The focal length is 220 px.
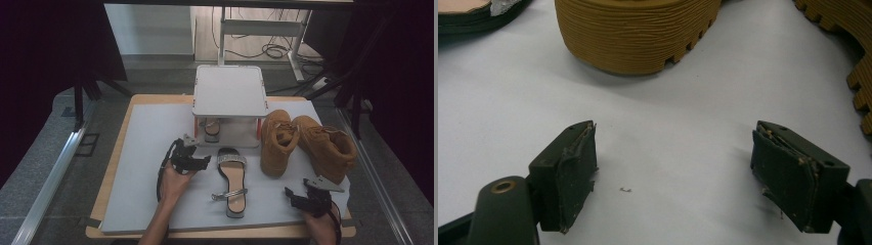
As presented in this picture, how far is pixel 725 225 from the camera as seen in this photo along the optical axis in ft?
0.299

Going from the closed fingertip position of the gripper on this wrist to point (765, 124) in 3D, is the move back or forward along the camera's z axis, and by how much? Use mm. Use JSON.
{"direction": "back", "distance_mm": 27}

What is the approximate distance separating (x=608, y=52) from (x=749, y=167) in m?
0.095

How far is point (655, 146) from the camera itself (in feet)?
0.368

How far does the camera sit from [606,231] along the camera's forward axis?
9.0 centimetres

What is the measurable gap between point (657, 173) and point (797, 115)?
0.279 feet

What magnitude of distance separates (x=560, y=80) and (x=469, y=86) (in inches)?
2.19

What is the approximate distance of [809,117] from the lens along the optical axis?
12.3 centimetres

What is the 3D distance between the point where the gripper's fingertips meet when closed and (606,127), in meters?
0.035

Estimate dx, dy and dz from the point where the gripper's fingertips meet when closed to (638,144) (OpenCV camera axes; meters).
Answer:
(-0.017, 0.005, 0.001)

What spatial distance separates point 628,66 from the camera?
12.9 centimetres

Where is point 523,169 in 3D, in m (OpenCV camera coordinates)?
(-0.062, 0.022, 0.105)

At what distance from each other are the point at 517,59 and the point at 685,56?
0.375 feet

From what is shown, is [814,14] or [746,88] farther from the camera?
[814,14]

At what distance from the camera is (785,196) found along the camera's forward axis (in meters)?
0.070

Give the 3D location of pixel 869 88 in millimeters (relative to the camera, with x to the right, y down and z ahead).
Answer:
(115, -18, 118)

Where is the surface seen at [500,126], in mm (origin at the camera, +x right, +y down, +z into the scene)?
(-83, 2, 119)

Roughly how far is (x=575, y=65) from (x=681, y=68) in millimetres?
70

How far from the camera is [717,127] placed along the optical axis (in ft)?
0.389

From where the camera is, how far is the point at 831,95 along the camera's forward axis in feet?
0.432

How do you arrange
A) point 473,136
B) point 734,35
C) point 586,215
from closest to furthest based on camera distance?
point 586,215, point 473,136, point 734,35

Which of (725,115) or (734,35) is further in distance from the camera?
(734,35)

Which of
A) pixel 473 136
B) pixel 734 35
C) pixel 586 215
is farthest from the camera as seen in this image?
pixel 734 35

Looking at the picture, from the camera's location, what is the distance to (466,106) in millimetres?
127

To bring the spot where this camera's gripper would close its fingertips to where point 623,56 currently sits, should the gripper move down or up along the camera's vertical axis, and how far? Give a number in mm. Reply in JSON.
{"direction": "up", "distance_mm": 43}

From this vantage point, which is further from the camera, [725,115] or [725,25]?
[725,25]

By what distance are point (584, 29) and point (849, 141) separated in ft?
0.492
